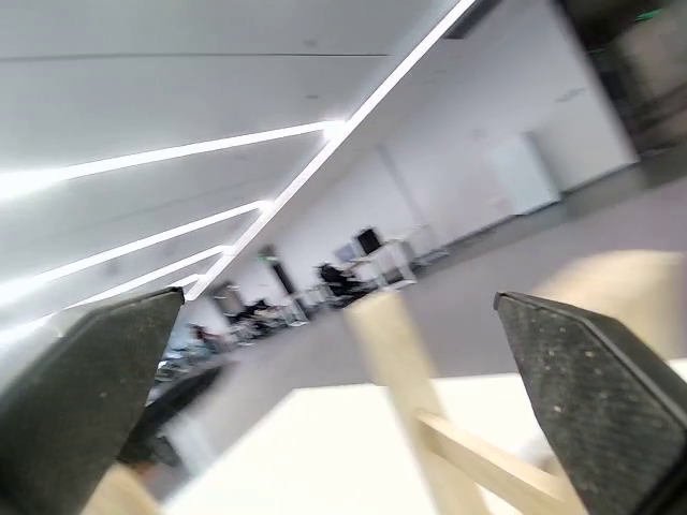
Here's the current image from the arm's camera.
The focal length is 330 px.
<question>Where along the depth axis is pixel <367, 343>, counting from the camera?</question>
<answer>Roughly 255 mm</answer>
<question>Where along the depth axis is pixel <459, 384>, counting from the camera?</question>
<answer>Roughly 509 mm</answer>
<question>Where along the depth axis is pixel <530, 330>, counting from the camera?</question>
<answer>Roughly 79 mm</answer>
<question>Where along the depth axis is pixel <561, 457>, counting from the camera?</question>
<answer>Roughly 68 mm</answer>
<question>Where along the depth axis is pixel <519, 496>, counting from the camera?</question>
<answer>Roughly 159 mm</answer>
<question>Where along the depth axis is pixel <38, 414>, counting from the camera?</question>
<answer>Roughly 49 mm</answer>
